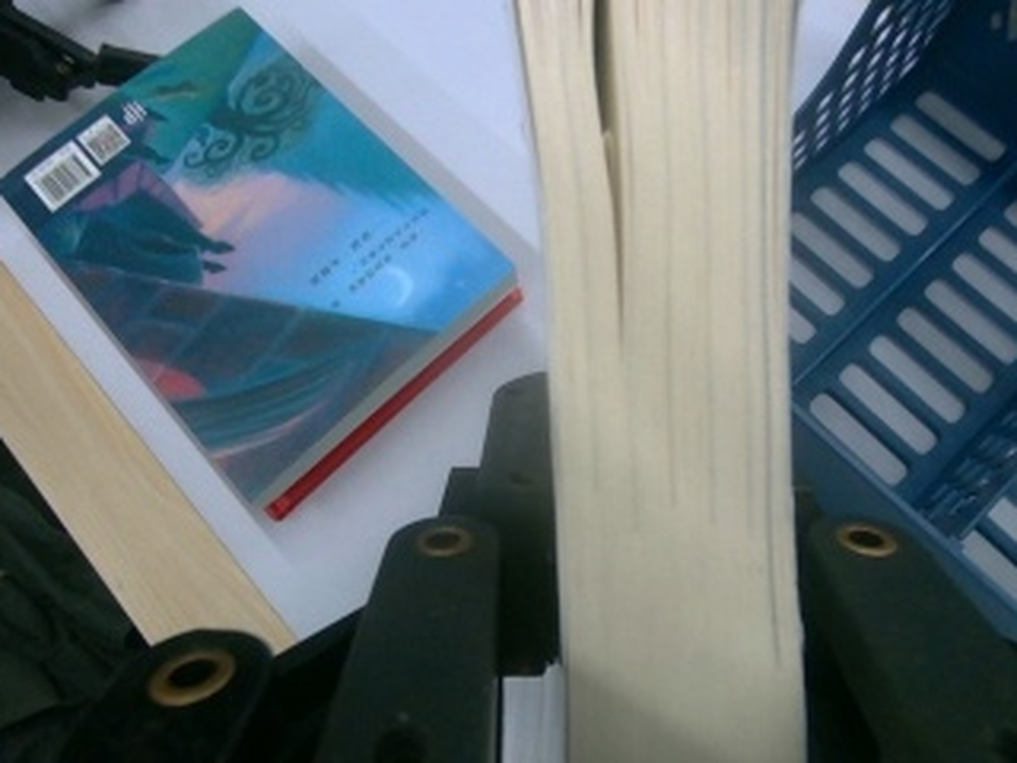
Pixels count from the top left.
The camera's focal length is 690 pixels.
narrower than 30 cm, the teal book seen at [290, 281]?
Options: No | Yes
Yes
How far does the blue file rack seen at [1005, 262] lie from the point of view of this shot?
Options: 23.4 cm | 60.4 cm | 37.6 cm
37.6 cm
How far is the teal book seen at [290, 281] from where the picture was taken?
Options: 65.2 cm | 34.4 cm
34.4 cm
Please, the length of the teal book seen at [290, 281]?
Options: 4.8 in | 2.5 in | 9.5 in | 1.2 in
9.5 in
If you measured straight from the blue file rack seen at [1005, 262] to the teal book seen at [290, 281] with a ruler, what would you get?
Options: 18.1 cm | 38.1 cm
38.1 cm
